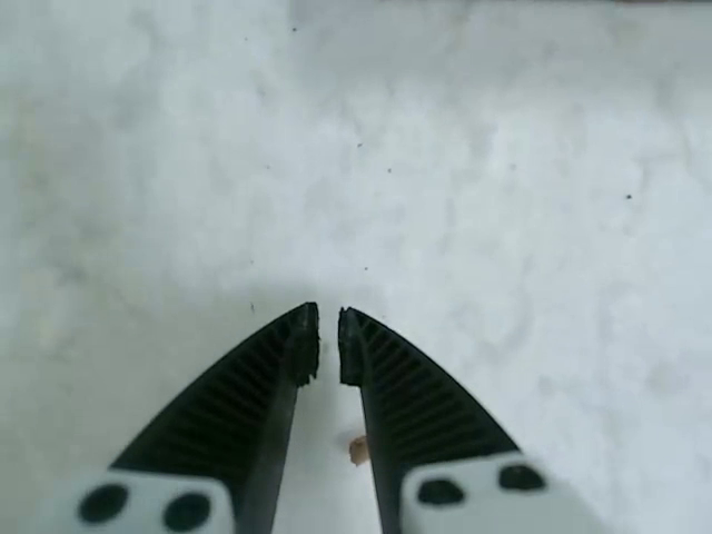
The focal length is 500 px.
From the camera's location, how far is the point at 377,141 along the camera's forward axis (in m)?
0.138

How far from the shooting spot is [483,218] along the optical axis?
134 millimetres

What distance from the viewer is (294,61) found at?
0.142 m

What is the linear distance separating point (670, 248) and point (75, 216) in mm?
160

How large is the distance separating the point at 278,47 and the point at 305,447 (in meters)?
0.110

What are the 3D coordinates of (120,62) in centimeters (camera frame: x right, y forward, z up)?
(-7.1, 14.5, 5.9)

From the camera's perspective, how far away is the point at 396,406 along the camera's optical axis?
0.325 feet

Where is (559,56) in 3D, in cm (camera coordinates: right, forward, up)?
(5.3, 13.8, 5.8)

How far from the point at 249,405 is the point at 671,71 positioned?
0.451 feet

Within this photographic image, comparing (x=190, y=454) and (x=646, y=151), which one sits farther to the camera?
(x=646, y=151)

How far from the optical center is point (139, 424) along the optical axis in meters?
0.133

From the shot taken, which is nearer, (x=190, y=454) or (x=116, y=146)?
(x=190, y=454)

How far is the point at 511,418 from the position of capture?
12.7 centimetres

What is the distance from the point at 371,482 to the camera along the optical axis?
0.128 m

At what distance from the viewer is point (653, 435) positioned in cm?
12.5

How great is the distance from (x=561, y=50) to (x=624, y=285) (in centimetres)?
6.6

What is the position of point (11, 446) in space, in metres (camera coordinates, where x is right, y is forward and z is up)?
(-0.095, 0.134, -0.048)

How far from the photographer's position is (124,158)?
0.142m

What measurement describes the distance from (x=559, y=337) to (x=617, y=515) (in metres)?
0.045

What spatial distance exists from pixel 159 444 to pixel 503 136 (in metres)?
0.110

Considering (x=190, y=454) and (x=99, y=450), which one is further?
(x=99, y=450)
